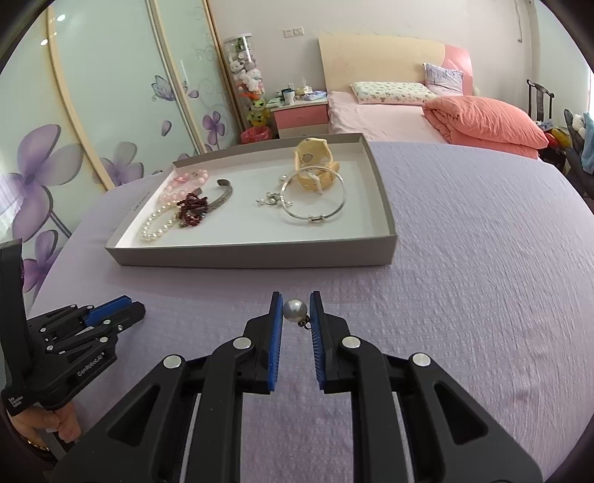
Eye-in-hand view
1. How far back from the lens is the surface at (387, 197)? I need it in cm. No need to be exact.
around 18 cm
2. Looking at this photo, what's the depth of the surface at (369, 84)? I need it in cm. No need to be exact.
around 147 cm
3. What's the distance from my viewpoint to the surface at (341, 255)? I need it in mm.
around 173 mm
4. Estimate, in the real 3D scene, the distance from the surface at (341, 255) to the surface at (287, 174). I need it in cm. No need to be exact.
around 17 cm
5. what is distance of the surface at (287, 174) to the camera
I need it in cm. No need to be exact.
around 30 cm
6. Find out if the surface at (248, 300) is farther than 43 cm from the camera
nope
